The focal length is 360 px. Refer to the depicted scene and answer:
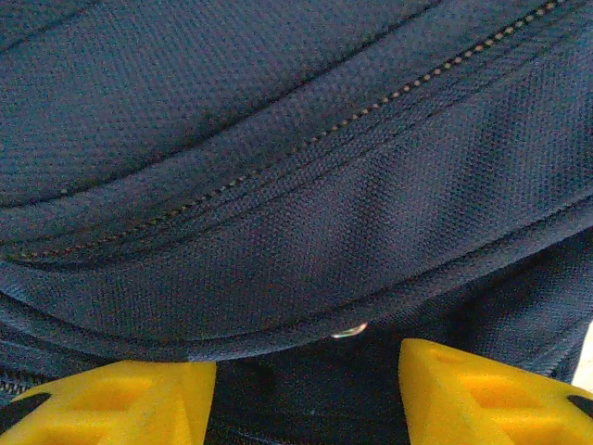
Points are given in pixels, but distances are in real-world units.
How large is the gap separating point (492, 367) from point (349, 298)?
31 millimetres

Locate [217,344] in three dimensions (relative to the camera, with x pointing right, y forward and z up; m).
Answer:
(-0.018, 0.080, -0.027)

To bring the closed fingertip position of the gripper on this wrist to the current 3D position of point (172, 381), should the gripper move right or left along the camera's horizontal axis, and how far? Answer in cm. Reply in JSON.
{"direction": "left", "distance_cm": 2.6}

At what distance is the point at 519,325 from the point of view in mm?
90

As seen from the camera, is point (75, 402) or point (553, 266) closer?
point (75, 402)

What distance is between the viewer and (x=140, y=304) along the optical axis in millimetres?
80

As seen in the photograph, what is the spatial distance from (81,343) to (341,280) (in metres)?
0.060

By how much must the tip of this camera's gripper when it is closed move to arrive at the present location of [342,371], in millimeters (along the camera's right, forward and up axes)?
(10, 7, -6)

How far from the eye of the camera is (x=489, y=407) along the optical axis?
2.65 inches

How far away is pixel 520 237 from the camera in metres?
0.073

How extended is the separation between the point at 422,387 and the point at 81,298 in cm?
7.6

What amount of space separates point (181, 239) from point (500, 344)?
81 mm

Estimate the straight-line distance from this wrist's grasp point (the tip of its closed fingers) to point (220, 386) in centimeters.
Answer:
2.5

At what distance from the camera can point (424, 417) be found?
0.075m

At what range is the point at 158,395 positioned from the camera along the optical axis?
2.51 inches

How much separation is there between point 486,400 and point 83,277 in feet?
0.285

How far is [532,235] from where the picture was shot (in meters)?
0.073

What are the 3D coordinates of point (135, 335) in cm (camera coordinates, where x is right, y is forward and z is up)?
(-3.7, 8.2, -2.5)

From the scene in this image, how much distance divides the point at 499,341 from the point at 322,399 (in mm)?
48

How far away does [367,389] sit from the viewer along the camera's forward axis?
98 mm

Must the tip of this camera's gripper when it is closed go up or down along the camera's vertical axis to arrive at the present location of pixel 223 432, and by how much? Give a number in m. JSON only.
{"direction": "down", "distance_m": 0.020}

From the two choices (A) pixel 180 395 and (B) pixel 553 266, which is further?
(B) pixel 553 266

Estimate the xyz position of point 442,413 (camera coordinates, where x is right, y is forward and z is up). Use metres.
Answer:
(0.026, 0.066, -0.035)

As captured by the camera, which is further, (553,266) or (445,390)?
(553,266)

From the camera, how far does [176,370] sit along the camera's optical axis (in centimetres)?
7.3
